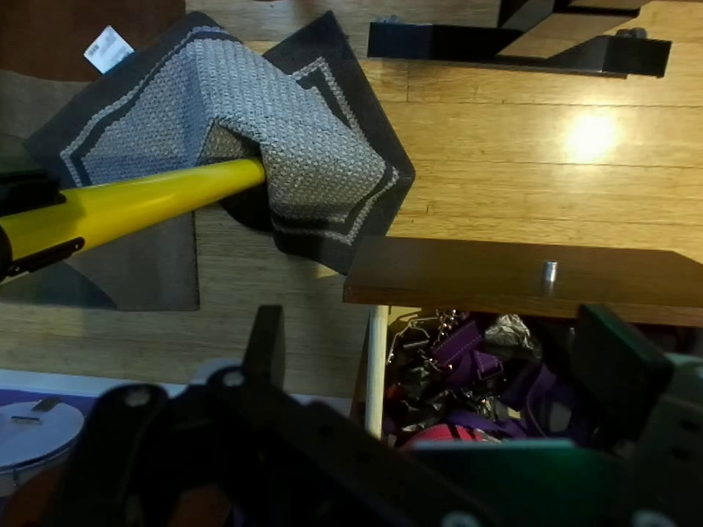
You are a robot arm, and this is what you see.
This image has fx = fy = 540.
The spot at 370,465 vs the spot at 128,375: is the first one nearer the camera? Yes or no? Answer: Yes.
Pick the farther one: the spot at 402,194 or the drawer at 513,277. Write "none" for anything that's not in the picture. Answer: The spot at 402,194.
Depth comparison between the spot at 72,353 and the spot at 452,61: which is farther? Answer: The spot at 72,353.
